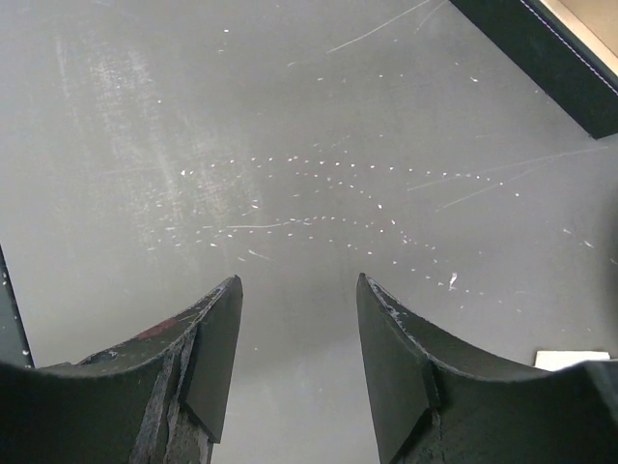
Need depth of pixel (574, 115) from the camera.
About 12.1 in from the camera.

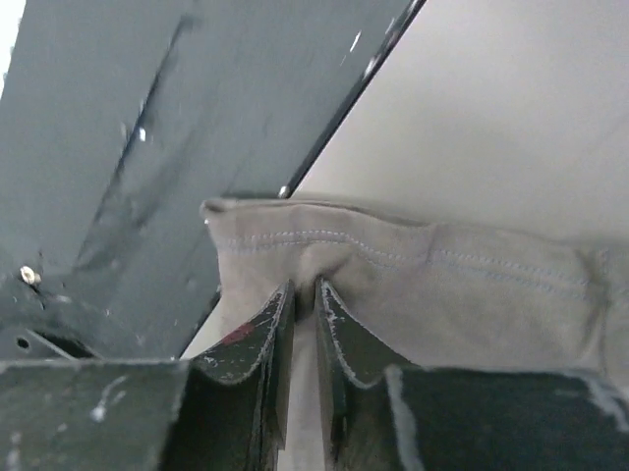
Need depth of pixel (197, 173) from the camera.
About 5.8 in from the camera.

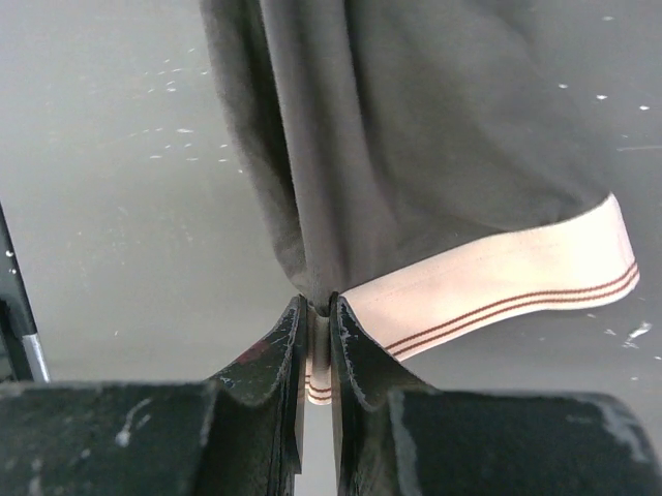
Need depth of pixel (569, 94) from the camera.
About 6.0 in from the camera.

